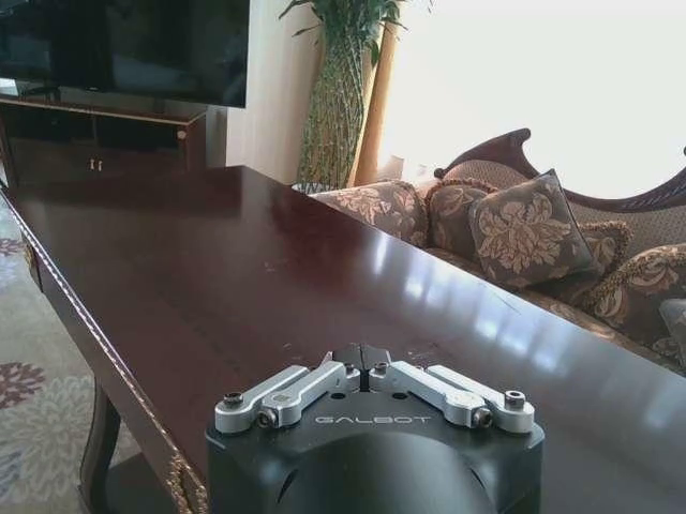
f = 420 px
How far is the surface at (526, 65) from me, looking through this camera?
[a] 83.8 inches
[b] 38.4 inches
[c] 183.1 inches
[d] 399.9 inches
a
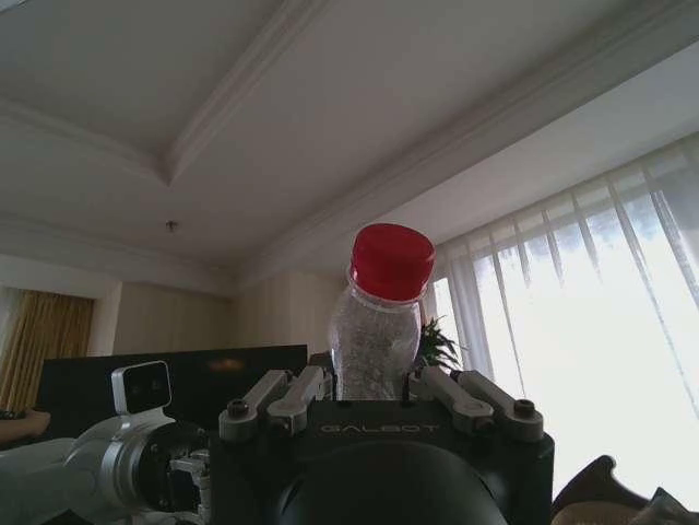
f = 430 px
How far is the surface at (531, 369) from me, looking through this camera?
[a] 63.4 inches
[b] 40.4 inches
[c] 25.7 inches
[d] 99.6 inches
d
